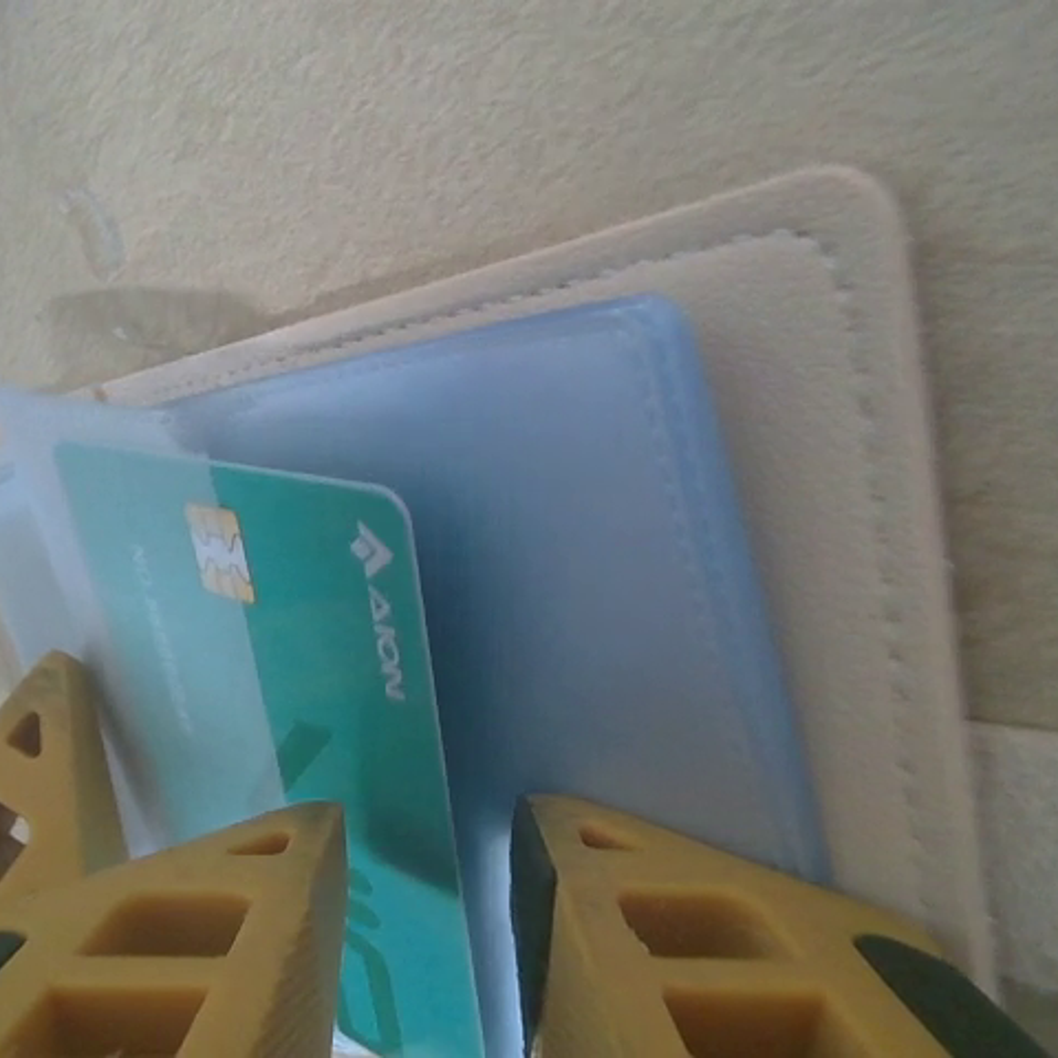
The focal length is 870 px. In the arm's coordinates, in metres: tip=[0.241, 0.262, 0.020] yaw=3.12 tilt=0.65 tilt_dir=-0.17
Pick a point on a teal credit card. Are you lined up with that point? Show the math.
Teal credit card: pixel (270, 677)
Where the gripper would land if it went straight down: (439, 836)
Error right in the image ≈ -0.022 m
Error up in the image ≈ 0.013 m
Image right, in the arm's axes = (cos(yaw), sin(yaw)) = (cos(3.12), sin(3.12)) = (-1.000, 0.022)
Image up, in the arm's axes = (-sin(yaw), cos(yaw)) = (-0.022, -1.000)
Move = error right × image right + error up × image up = -0.022 × (-1.000, 0.022) + 0.013 × (-0.022, -1.000) = (0.022, -0.013) m
Goal = tip + move = (0.241, 0.262) + (0.022, -0.013) = (0.263, 0.249) m
Distance to move = √(0.022² + (-0.013)²) = 0.026 m
Lined up (within 0.02 m)? 0.026 ≥ 0.02, so no
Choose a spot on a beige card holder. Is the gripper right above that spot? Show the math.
Beige card holder: pixel (787, 270)
Where the gripper would land if it went straight down: (439, 836)
Error right in the image ≈ 0.026 m
Error up in the image ≈ 0.060 m
Image right, in the arm's axes = (cos(yaw), sin(yaw)) = (cos(3.12), sin(3.12)) = (-1.000, 0.022)
Image up, in the arm's axes = (-sin(yaw), cos(yaw)) = (-0.022, -1.000)
Move = error right × image right + error up × image up = 0.026 × (-1.000, 0.022) + 0.060 × (-0.022, -1.000) = (-0.027, -0.059) m
Goal = tip + move = (0.241, 0.262) + (-0.027, -0.059) = (0.214, 0.203) m
Distance to move = √((-0.027)² + (-0.059)²) = 0.065 m
Lined up (within 0.02 m)? 0.065 ≥ 0.02, so no
